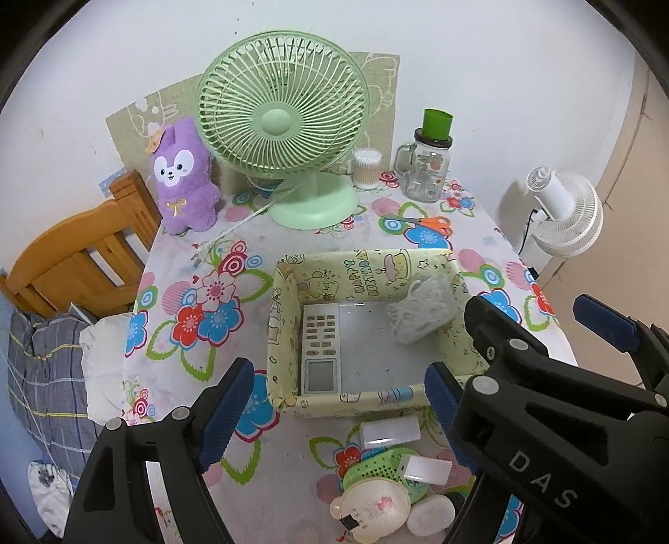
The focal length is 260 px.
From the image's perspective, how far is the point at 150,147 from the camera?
1.107 feet

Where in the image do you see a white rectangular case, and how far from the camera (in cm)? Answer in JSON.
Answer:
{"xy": [391, 431], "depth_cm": 21.7}

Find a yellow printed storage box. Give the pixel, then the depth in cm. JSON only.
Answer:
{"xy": [284, 317], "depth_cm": 24.7}

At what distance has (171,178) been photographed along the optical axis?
359 mm

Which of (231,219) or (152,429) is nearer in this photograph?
(152,429)

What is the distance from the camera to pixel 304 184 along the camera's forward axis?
42.9 centimetres

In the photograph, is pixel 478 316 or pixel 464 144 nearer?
pixel 478 316

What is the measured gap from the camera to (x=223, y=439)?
0.075m

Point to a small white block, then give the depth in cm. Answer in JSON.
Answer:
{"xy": [426, 468], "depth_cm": 19.1}

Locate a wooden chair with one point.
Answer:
(79, 260)

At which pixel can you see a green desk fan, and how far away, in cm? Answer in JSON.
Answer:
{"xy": [284, 125], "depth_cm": 24.2}

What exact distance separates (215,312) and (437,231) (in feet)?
1.292

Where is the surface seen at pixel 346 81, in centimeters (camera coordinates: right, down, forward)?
(1.0, -23.3, 21.2)

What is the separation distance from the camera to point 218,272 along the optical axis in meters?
0.386

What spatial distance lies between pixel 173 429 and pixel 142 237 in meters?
0.620

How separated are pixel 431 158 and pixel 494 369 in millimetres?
443

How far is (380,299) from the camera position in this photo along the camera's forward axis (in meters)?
0.330

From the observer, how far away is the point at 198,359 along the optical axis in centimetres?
30.5

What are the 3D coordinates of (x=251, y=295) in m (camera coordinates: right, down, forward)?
(-0.126, 0.004, 0.361)

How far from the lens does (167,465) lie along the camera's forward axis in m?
0.047

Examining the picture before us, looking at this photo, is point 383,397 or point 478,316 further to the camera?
point 383,397

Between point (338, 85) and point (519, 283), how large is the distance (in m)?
0.408

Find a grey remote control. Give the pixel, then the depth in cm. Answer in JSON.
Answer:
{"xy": [319, 351], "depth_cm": 28.5}
